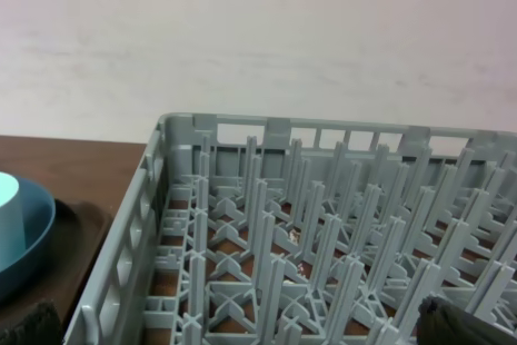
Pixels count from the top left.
the grey rack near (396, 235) lateral position vs fingertips - 11.5 centimeters right
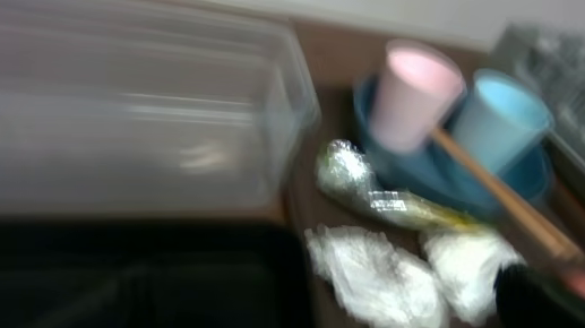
the foil near (349, 184) lateral position vs fingertips - 1.8 centimeters right
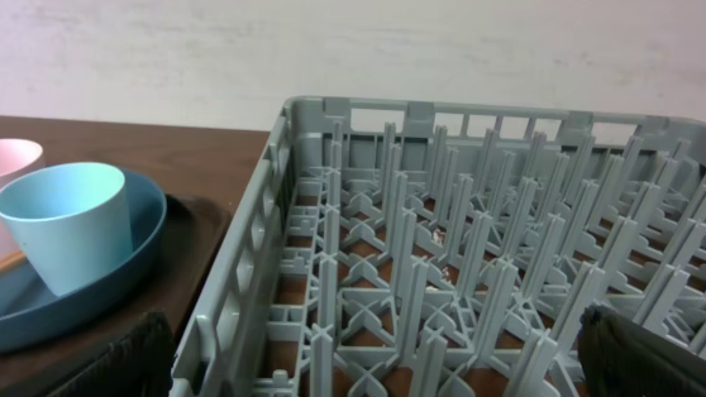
the light-blue cup lateral position vs fingertips - 19.4 centimeters left
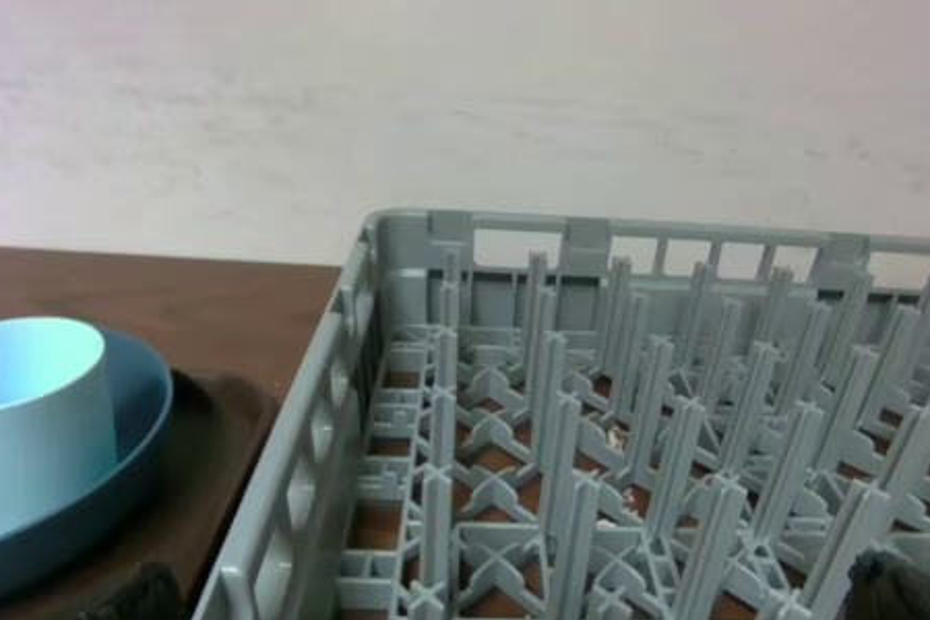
the light-blue cup lateral position vs fingertips - 19.4 centimeters left
